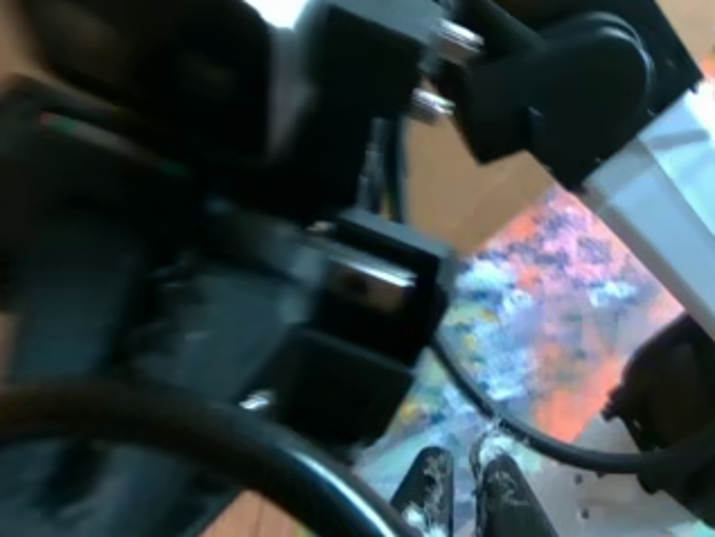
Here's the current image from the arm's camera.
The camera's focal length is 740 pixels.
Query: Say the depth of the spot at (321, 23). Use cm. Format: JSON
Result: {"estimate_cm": 10.9}
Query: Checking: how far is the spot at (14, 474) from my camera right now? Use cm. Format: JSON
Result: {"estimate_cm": 11.2}
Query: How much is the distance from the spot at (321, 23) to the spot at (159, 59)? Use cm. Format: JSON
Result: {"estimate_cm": 2.6}
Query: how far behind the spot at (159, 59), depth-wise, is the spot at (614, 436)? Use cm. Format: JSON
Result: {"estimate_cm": 26.4}
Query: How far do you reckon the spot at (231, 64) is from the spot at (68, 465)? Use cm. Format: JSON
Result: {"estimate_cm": 6.4}
